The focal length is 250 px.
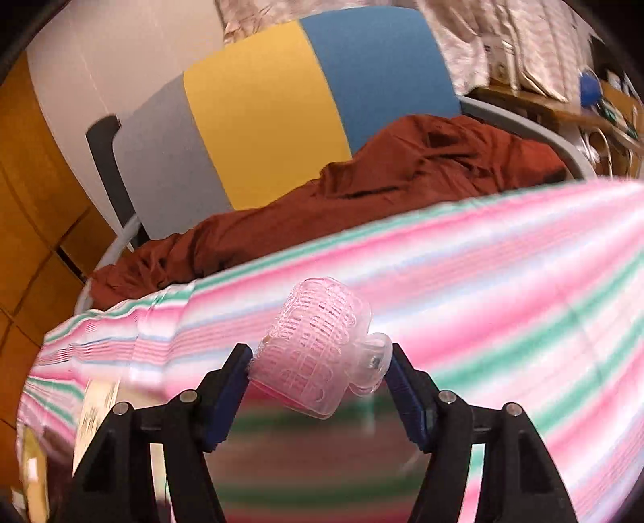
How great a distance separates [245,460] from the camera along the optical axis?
0.356 ft

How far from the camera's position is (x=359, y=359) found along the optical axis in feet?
0.341

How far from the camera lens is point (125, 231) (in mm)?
660

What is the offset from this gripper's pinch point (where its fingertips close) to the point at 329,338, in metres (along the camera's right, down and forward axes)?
(0.005, -0.011, -0.023)

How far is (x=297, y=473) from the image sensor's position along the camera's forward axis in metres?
0.098

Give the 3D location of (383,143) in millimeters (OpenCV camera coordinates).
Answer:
(96, -196, 305)

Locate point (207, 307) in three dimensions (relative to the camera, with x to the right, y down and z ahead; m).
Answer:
(-0.096, 0.023, 0.205)

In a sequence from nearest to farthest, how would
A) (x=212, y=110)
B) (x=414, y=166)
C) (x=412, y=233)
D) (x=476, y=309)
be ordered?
(x=476, y=309) < (x=412, y=233) < (x=414, y=166) < (x=212, y=110)

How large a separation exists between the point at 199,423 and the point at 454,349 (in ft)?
0.415

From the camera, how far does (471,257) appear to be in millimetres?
152

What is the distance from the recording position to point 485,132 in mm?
315

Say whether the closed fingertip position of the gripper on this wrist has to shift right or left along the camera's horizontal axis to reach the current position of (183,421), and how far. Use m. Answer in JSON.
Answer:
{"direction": "left", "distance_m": 0.042}

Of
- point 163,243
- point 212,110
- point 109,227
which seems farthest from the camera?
point 109,227

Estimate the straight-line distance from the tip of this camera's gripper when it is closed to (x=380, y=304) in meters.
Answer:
0.051

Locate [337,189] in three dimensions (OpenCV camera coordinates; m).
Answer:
(0.029, -0.122, 0.313)

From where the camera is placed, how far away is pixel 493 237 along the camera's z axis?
15.5 centimetres

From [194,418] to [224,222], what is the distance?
0.210 meters

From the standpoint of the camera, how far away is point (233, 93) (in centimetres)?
51.0

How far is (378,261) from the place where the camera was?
17.7 centimetres

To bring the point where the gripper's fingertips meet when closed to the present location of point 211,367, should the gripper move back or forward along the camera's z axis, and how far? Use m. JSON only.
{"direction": "forward", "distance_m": 0.029}

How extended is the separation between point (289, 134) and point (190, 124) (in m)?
0.308

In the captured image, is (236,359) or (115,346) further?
(115,346)

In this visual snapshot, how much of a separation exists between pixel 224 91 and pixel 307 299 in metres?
0.709

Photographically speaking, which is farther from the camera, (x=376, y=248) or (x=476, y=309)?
(x=376, y=248)

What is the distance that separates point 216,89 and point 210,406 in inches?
30.14

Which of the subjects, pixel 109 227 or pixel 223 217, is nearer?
pixel 223 217

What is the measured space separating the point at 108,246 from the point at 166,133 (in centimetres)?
81.6
